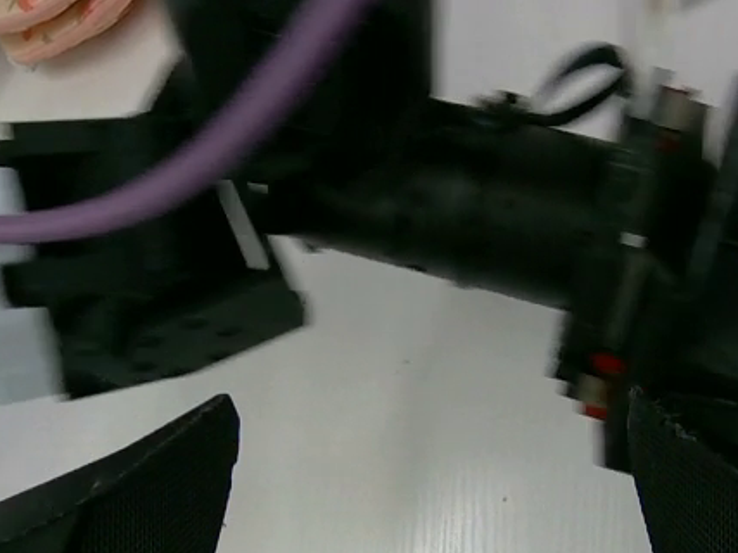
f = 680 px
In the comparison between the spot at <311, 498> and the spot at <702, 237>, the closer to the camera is the spot at <702, 237>.
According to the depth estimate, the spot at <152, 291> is 19cm from the camera.
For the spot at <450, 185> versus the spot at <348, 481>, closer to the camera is the spot at <450, 185>.
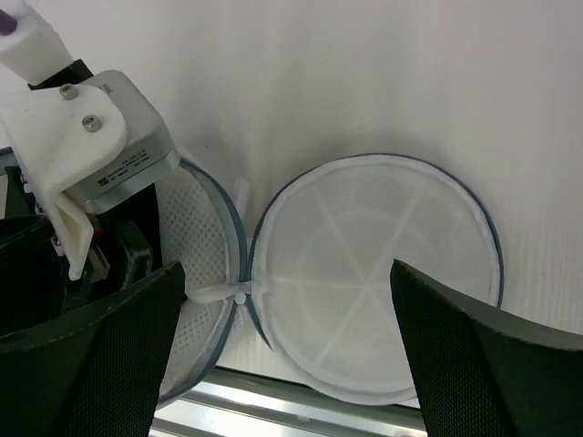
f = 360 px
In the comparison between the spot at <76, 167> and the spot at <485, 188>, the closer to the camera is the spot at <76, 167>.
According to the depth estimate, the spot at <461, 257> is 22cm from the camera.
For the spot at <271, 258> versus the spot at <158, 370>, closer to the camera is the spot at <158, 370>.
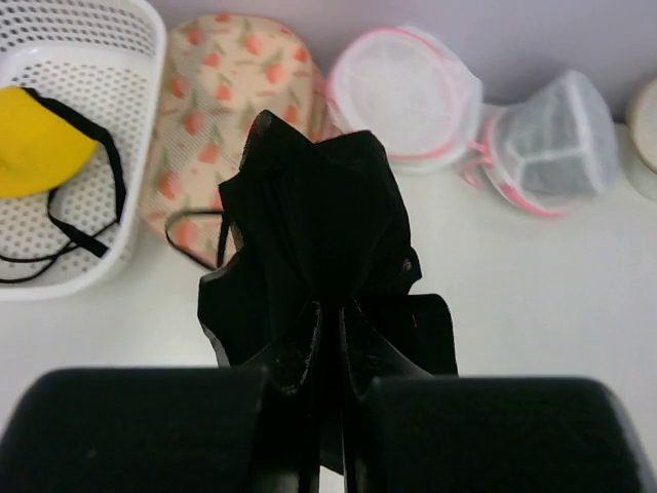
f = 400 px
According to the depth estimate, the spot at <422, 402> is 3cm from the camera.
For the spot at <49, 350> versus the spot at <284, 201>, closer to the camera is the spot at <284, 201>.
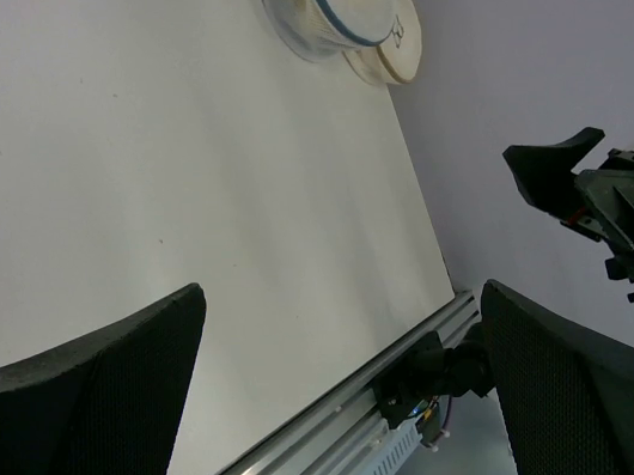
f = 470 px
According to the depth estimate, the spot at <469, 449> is 76cm from the camera.
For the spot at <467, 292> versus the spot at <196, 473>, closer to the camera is the spot at <196, 473>.
